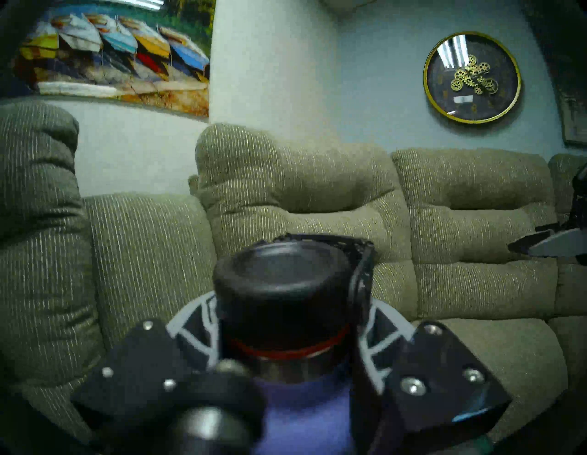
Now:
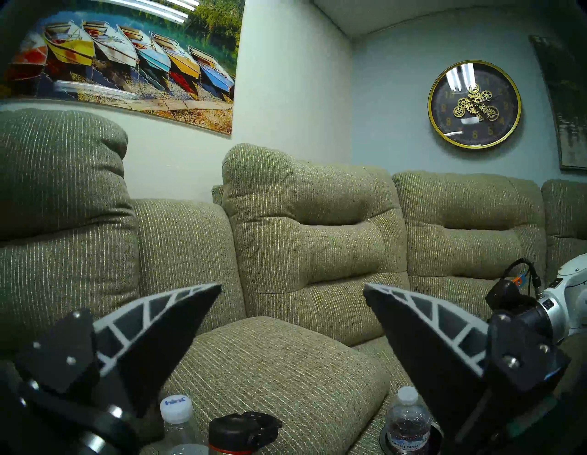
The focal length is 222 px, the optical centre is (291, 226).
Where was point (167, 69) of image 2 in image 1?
[133, 50]
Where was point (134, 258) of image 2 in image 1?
[83, 267]
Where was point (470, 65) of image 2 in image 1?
[462, 38]
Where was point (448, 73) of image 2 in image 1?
[440, 47]
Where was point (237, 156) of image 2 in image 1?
[210, 138]
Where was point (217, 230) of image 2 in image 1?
[191, 226]
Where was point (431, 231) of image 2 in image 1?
[435, 213]
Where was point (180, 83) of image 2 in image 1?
[148, 64]
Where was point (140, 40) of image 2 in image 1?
[105, 25]
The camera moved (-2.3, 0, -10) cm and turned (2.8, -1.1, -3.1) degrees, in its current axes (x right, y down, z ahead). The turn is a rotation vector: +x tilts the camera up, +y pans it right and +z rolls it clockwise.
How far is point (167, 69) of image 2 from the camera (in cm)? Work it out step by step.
Match in image 1: (133, 50)
Lens distortion: too large to triangulate
Estimated depth ≈ 75.8 cm
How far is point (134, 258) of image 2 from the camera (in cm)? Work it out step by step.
Match in image 1: (83, 267)
Lens distortion: too large to triangulate
Estimated depth ≈ 41.1 cm
